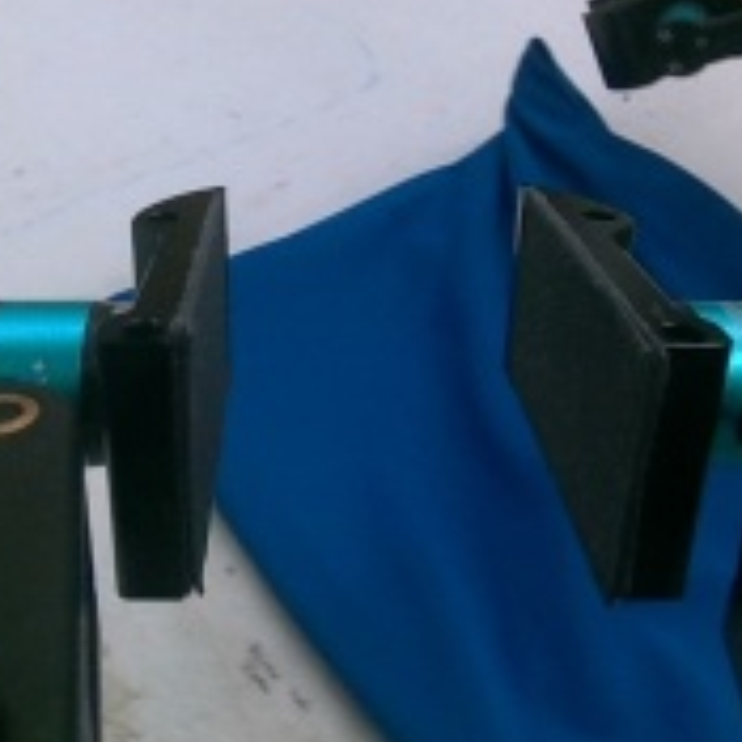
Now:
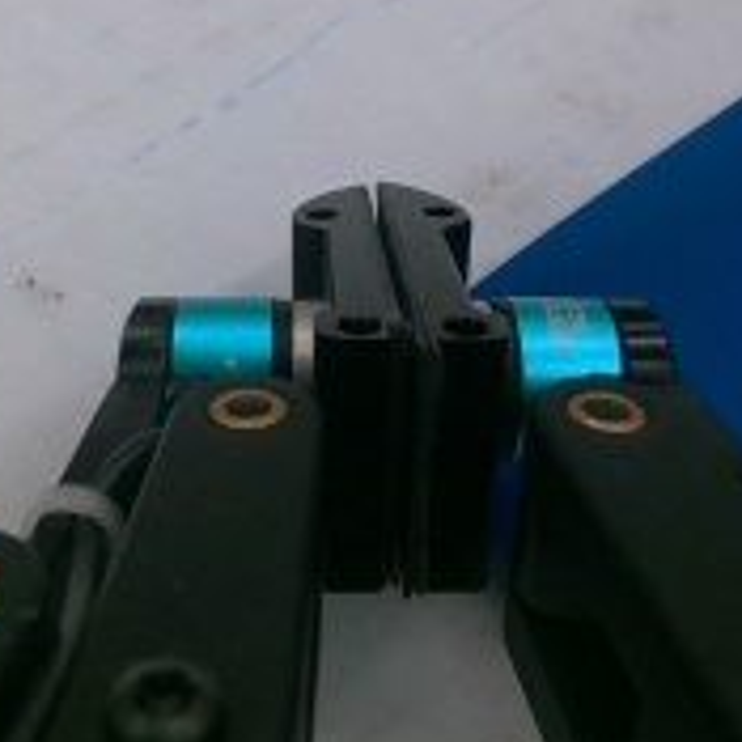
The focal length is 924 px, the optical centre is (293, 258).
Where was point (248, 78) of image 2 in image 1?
[41, 213]
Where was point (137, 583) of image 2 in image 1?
on the gripper
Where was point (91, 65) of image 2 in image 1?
out of view
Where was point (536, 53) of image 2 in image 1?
hidden
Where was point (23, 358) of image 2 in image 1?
out of view
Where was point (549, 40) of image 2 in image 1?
hidden
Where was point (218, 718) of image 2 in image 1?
on the gripper
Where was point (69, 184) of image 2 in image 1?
out of view
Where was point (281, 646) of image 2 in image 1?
on the gripper
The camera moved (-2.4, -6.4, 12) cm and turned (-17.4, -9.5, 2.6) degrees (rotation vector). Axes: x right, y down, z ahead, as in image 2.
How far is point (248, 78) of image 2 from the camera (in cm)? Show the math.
Same point in image 1: (41, 213)
Lens distortion: small
With the camera's turn undone = (41, 213) rotated by (17.4, 9.5, -2.6) degrees = (182, -67)
Shift in y = -67 - 78 = -145 px
Pixels from centre = -67 - 258 = -325 px
Depth = (focal length * move down - pixels from centre * move ahead) / shift = (924 * (-6.4) - (-325) * 12) / (-145) = (-5913.6 - (-3900)) / (-145) = -2013.6 / (-145) = 13.9 cm
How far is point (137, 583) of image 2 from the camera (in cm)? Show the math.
Same point in image 1: it moves with the camera, so can't triangulate
Estimated depth ~ 5.6 cm
